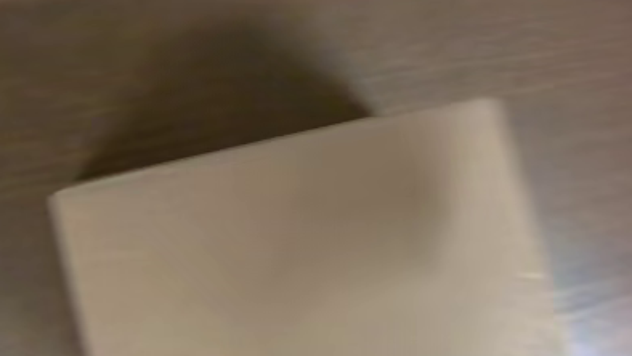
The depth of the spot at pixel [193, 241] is 202 mm.
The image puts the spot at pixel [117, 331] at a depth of 191 mm.
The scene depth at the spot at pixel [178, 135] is 298 mm.
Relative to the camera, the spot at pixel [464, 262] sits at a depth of 252 mm.
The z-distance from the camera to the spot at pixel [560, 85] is 405 mm.
